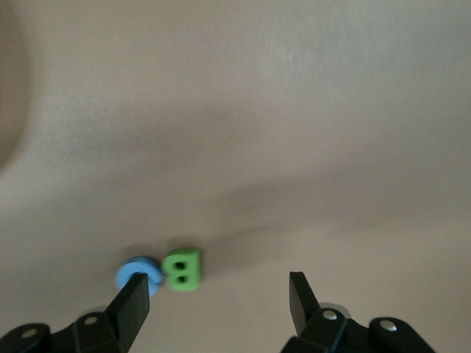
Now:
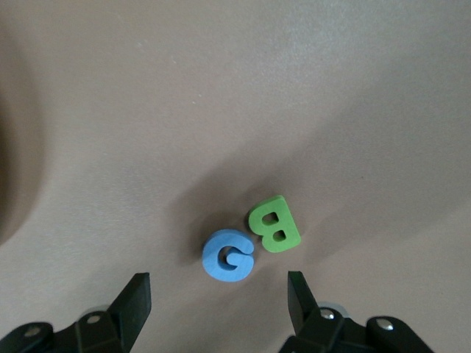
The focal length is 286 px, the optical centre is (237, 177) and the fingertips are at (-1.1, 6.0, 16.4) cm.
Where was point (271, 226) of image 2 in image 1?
[178, 271]
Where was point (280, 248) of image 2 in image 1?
[179, 289]
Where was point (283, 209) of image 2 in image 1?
[193, 263]
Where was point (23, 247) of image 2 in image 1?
out of view
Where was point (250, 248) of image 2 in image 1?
[157, 280]
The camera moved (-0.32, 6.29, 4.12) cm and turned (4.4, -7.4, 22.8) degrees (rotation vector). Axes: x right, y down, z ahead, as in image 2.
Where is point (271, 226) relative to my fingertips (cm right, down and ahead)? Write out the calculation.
Same point in image 1: (178, 271)
Lens distortion: small
With the camera's turn undone = (178, 271) rotated by (-4.4, 7.4, -22.8) degrees = (260, 303)
Disparity in y = 303 - 226 = 77 px
Pixels from centre = 303 - 177 = 126 px
Depth = (focal length · move down - pixels from centre · move ahead) / disparity = (286 · 6.29 - 126 · 4.12) / 77 = (1798.94 - 519.12) / 77 = 1279.82 / 77 = 16.6 cm
Right of the camera = (x - centre x) · depth / focal length = (271 - 237) · 16.6 / 286 = 2.0 cm
Down from the camera = (y - centre y) · depth / focal length = (226 - 177) · 16.6 / 286 = 2.8 cm
Offset = (right, down, depth) - fingertips = (2.0, 2.8, 16.6) - (-1.1, 6.0, 16.4) = (3.1, -3.2, 0.2) cm
Between the fingers? no
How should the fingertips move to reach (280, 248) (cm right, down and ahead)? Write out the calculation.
Same point in image 1: (179, 289)
Lens distortion: small
With the camera's turn undone = (179, 289) rotated by (-4.4, 7.4, -22.8) degrees = (268, 321)
Disparity in y = 321 - 248 = 73 px
Pixels from centre = 321 - 177 = 144 px
Depth = (focal length · move down - pixels from centre · move ahead) / disparity = (286 · 6.29 - 144 · 4.12) / 73 = (1798.94 - 593.28) / 73 = 1205.66 / 73 = 16.5 cm
Right of the camera = (x - centre x) · depth / focal length = (280 - 237) · 16.5 / 286 = 2.5 cm
Down from the camera = (y - centre y) · depth / focal length = (248 - 177) · 16.5 / 286 = 4.1 cm
Offset = (right, down, depth) - fingertips = (2.5, 4.1, 16.5) - (-1.1, 6.0, 16.4) = (3.6, -1.9, 0.1) cm
Between the fingers? maybe
